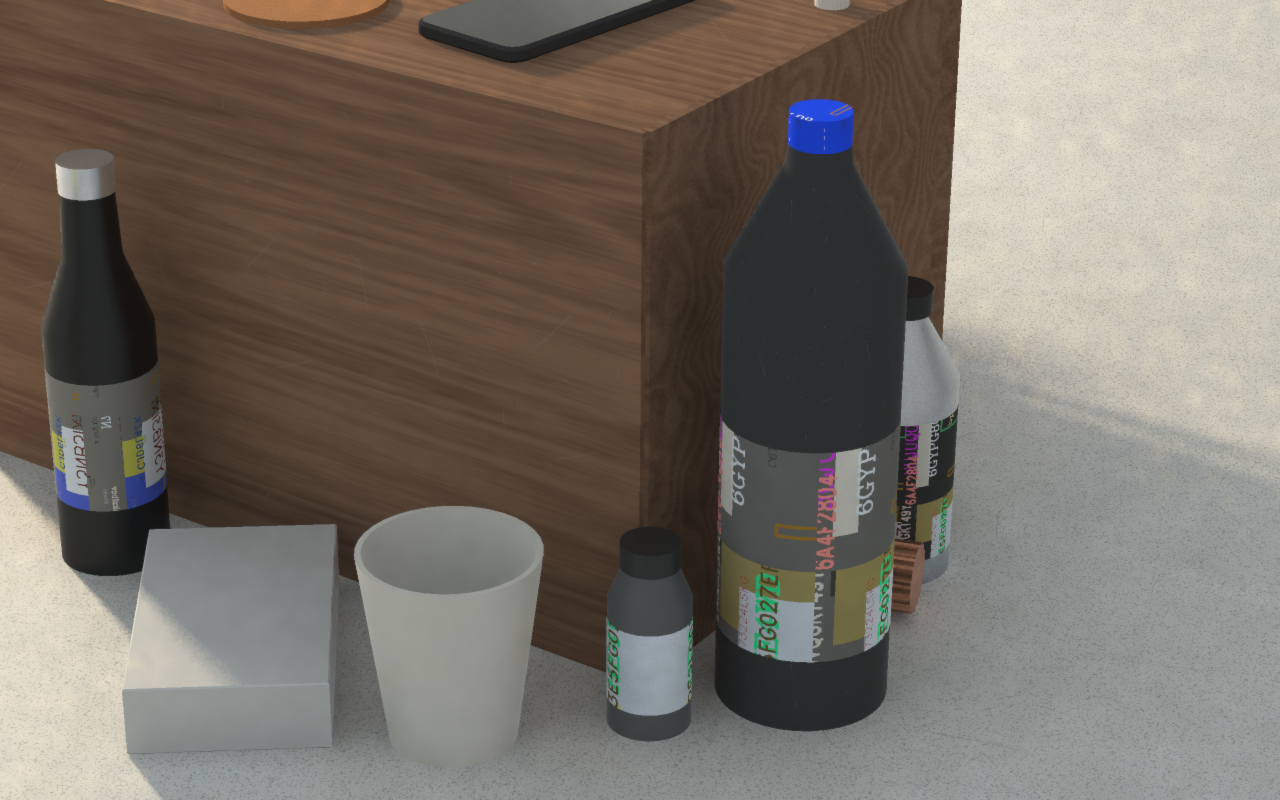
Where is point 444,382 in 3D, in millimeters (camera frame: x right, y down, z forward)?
(-100, -9, 1466)

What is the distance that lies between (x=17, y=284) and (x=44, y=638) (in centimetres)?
23.4

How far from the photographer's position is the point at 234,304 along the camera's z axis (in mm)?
1535

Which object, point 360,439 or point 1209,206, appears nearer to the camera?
point 360,439

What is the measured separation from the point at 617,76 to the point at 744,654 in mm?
292

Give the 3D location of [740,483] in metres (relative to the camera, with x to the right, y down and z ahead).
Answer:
(0.048, 0.040, 1.384)

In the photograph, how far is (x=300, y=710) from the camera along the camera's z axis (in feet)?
4.59

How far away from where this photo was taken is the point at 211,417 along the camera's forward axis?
5.177 feet

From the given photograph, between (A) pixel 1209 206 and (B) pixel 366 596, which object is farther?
(A) pixel 1209 206

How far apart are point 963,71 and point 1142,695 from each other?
37.38 inches

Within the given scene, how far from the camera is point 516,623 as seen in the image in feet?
4.48

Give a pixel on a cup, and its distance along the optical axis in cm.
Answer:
(450, 639), 135.1 cm

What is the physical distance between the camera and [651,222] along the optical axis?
1.36 meters

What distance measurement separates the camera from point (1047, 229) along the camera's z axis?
6.610ft

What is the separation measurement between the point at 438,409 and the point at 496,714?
0.17 meters

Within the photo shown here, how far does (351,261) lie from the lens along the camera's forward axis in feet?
4.83

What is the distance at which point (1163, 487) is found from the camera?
166.4 centimetres

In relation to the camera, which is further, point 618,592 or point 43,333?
point 43,333
